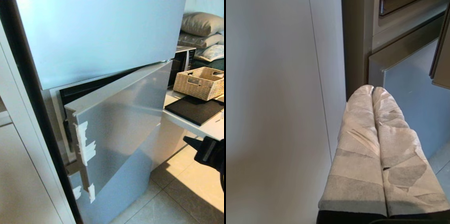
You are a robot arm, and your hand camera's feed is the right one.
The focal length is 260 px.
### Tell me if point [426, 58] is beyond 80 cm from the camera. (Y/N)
N

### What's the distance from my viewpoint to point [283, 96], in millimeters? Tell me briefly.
The camera is separated from point [283, 96] by 460 mm.

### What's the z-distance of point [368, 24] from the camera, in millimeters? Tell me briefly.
From the viewpoint of this photo, point [368, 24] is 491 mm away.

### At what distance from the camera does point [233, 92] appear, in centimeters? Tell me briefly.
The z-distance from the camera to point [233, 92] is 38 cm.

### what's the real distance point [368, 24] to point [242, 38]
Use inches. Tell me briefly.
The real-world distance between point [368, 24] and point [242, 38] is approximately 10 in.

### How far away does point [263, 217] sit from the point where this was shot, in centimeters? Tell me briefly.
Seen from the camera, point [263, 217] lies at a depth of 64 cm.

